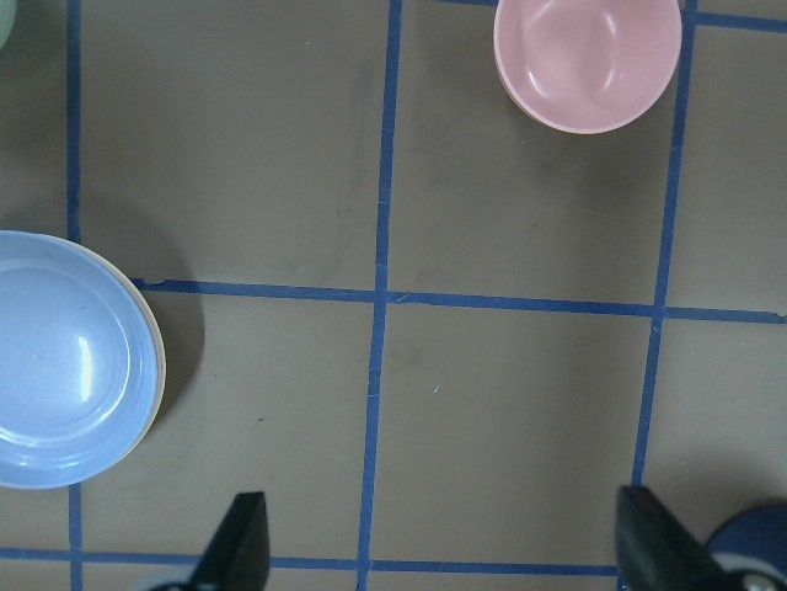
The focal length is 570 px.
How far is the blue plate located at (80,337) beyond where the jaws currently end, along the gripper axis in inches? Digits only. Answer: 11.2
Please report the distance between the lens and the pink plate located at (583,64). [inches] Digits only. Answer: 17.5
Operator check: the blue plate located at (80,337) left or right of TCP? Answer: left
To get the tool pointing straight at the pink plate located at (583,64), which way do I go and by how much in inches? Digits only. Count right and up as positive. Answer: [5.2, 8.2]
